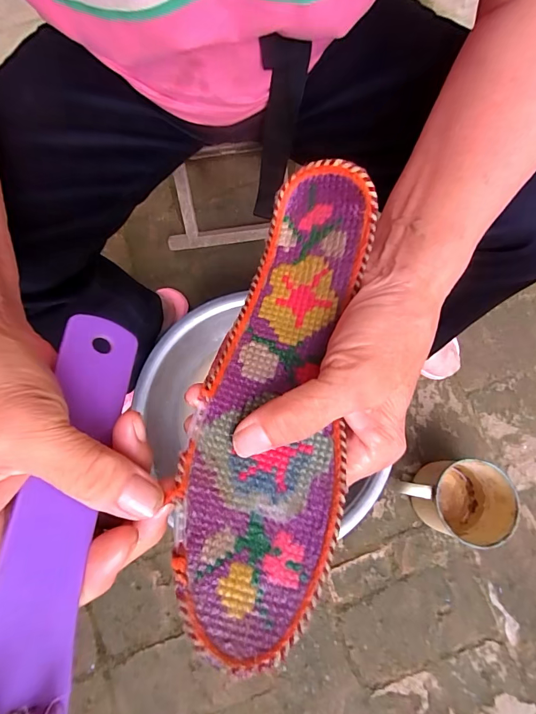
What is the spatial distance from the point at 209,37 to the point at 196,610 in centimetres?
35.3

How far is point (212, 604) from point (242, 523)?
3.4 cm

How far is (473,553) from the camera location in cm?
60.3

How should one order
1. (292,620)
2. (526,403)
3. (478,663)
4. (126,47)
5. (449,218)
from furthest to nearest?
1. (526,403)
2. (478,663)
3. (126,47)
4. (449,218)
5. (292,620)

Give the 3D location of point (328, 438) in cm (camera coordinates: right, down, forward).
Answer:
(2.9, 3.9, 18.5)

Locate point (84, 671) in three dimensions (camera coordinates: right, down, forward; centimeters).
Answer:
(-27.7, 47.3, 57.4)

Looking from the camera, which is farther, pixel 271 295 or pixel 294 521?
pixel 271 295

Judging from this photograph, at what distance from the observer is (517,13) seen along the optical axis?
0.720 feet

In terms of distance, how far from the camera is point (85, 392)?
18.3cm

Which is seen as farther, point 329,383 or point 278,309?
point 278,309

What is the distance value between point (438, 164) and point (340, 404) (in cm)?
15.1

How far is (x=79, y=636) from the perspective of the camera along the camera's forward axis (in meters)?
0.582

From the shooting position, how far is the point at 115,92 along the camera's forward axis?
0.361 m

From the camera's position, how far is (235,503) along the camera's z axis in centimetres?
17.5

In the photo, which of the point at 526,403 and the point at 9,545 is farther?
the point at 526,403

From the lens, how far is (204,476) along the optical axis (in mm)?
175

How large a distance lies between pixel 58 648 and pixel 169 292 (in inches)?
23.99

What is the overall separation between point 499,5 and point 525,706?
2.669ft

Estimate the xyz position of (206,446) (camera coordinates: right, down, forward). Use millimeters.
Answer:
(-29, 42, 178)

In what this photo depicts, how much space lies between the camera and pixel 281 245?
0.694 feet

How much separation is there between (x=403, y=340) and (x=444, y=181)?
0.101 metres

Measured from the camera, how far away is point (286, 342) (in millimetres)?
198

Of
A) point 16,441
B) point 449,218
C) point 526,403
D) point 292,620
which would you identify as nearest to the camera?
point 16,441
